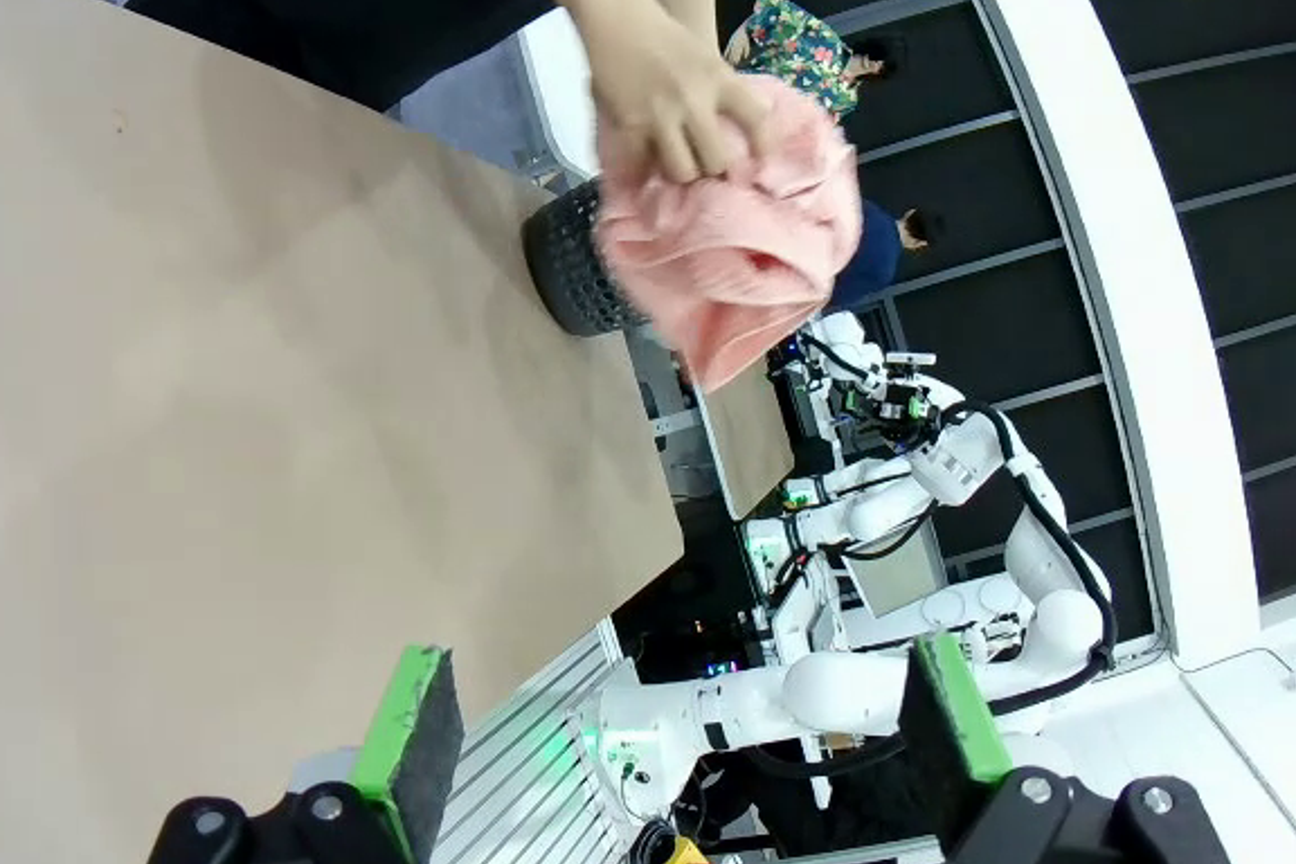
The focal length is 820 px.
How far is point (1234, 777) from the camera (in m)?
2.946
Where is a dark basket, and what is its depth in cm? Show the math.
Position in the image: (581, 295)
Endpoints: (554, 200), (600, 334)
Size in pixels = √((600 − 554)² + (334 − 200)²) = 142 px
Physical size ≈ 19.2 cm
Distance from the camera = focal length × physical size ÷ size in pixels = 820 × 19.2 ÷ 142 = 110.9 cm
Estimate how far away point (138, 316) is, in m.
0.425
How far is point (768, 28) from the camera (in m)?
2.894
